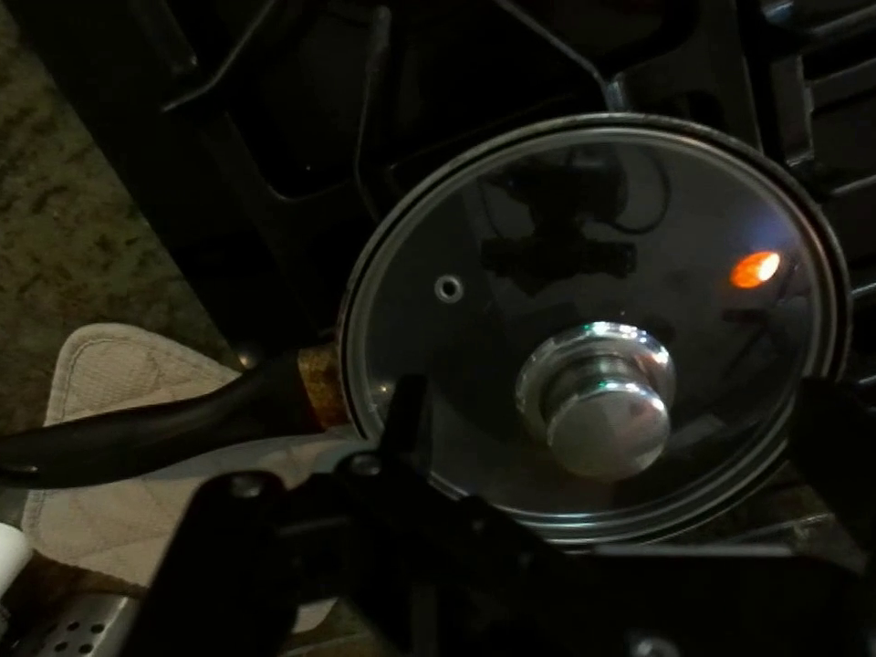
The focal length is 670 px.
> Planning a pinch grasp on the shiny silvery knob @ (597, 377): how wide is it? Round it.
It measures about 6 cm.
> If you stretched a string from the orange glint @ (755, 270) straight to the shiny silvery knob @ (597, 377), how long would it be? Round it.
7 cm or so.
